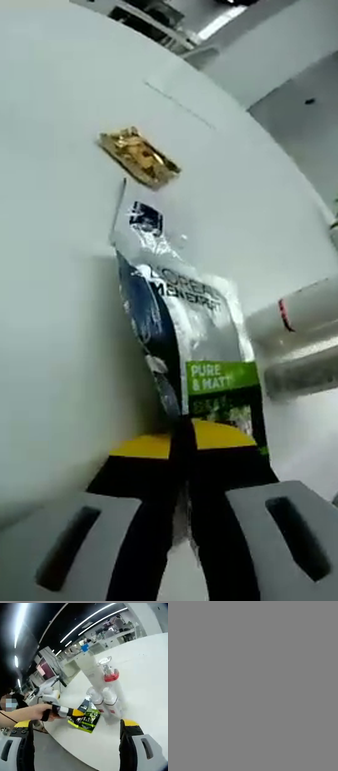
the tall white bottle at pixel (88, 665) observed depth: 7.8 inches
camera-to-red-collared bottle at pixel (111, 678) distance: 6.8 inches
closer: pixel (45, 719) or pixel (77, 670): pixel (45, 719)
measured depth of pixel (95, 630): 154.0 inches
